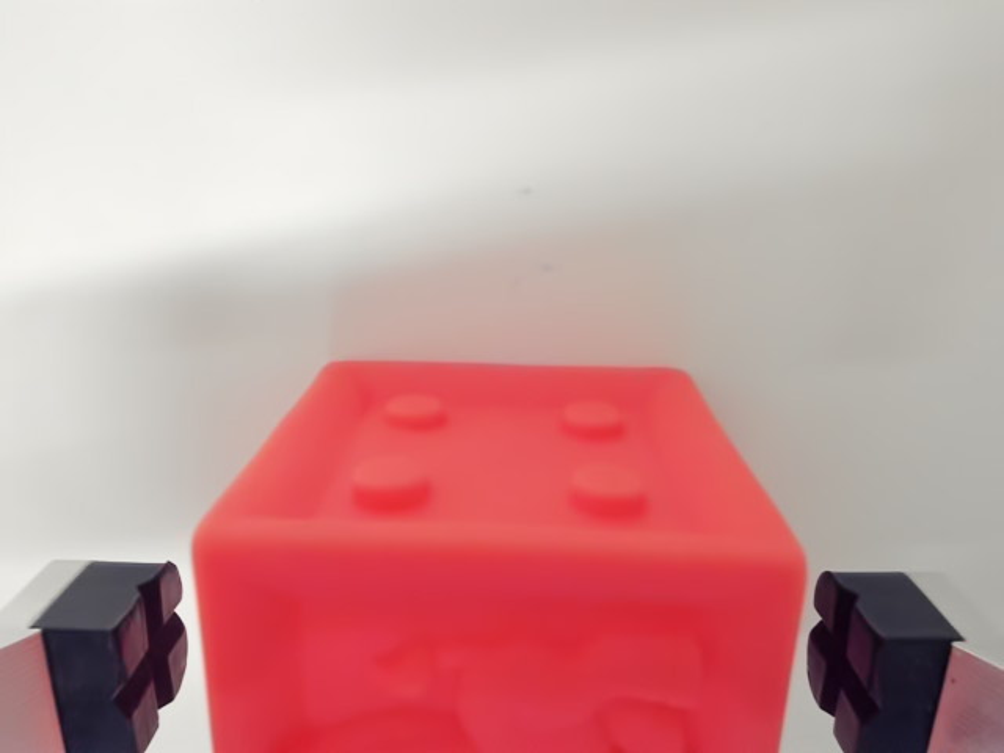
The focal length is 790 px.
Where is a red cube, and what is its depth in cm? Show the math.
Location: (499, 565)
Opposite edges: (193, 556), (803, 556)
Apparent span = 803 − 193 = 610 px
True span ≈ 5.4 cm
Distance from the camera = focal length × true span ÷ apparent span = 790 × 5.4 ÷ 610 = 7.0 cm
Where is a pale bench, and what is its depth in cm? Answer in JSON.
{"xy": [502, 190], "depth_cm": 11.2}
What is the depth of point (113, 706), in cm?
8.7
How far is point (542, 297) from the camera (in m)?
0.116
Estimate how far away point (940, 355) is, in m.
0.118
